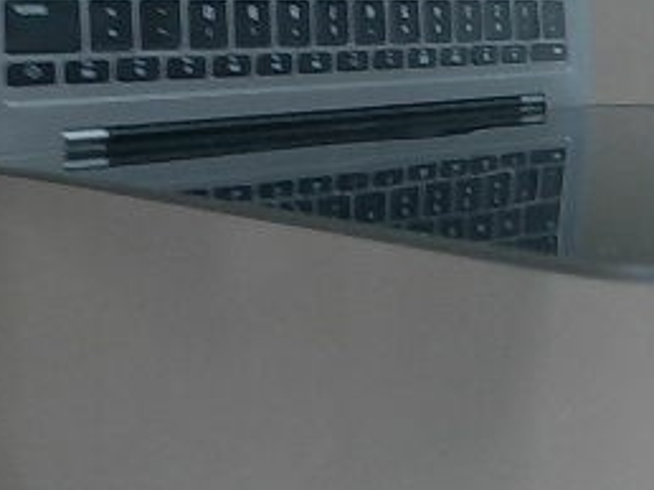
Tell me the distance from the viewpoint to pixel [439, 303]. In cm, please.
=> 47.5
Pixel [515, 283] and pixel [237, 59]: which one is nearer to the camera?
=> pixel [237, 59]
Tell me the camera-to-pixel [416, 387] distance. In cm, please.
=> 46.7
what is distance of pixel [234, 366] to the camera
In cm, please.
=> 40.0
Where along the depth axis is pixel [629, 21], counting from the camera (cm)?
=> 56.5
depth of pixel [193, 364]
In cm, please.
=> 38.8
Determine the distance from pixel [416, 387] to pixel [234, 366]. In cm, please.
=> 9.4
